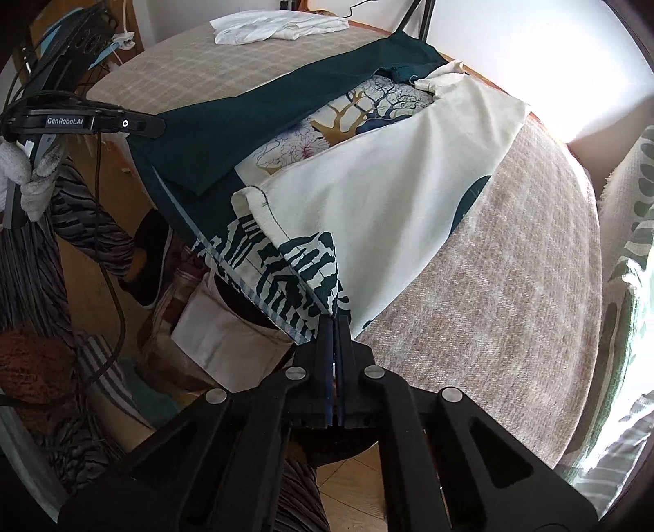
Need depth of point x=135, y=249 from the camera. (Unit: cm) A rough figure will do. 42 centimetres.
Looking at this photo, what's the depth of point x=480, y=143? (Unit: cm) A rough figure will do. 24 centimetres.
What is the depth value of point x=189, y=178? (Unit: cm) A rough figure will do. 18 centimetres.
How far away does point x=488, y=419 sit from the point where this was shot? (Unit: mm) 50 millimetres.
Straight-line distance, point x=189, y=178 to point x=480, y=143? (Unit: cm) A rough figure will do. 31 centimetres.
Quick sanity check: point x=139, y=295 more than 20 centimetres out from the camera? Yes.
